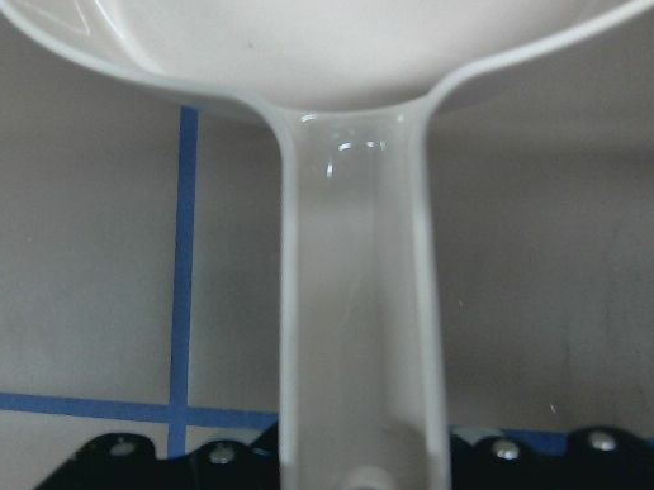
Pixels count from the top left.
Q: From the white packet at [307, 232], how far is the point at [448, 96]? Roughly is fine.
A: Not in view
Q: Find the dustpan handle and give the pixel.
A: [354, 376]
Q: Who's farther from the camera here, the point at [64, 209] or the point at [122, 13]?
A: The point at [64, 209]
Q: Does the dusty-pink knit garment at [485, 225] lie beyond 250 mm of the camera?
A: No dusty-pink knit garment in this image
